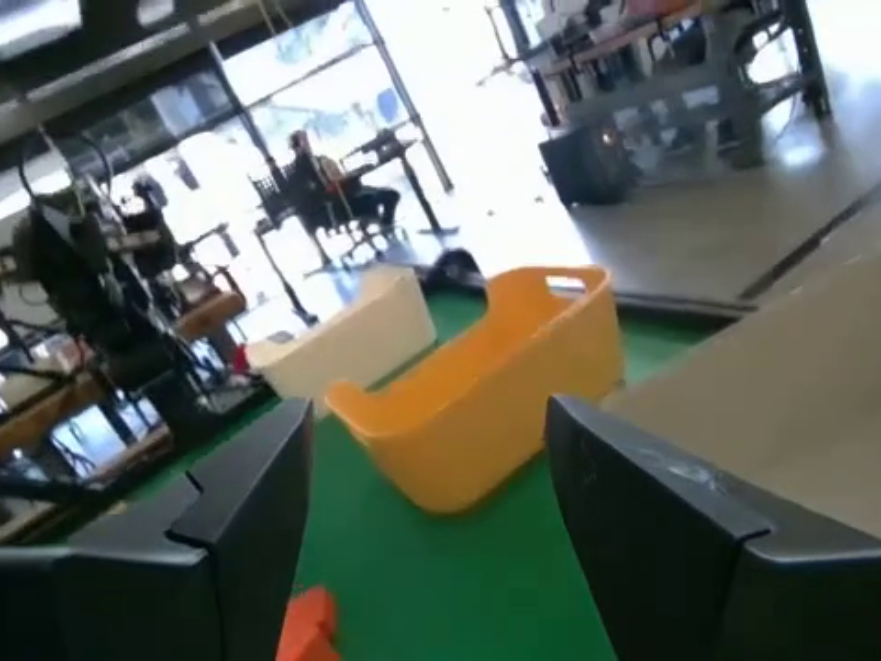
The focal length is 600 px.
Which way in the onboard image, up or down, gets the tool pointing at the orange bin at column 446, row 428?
To aim directly at the orange bin, the end effector must shift, in its own camera frame, down.
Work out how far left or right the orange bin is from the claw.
The left-right offset of the orange bin with respect to the end effector is 2.3 cm right.
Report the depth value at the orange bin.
The range from the camera to the orange bin is 34.4 cm.
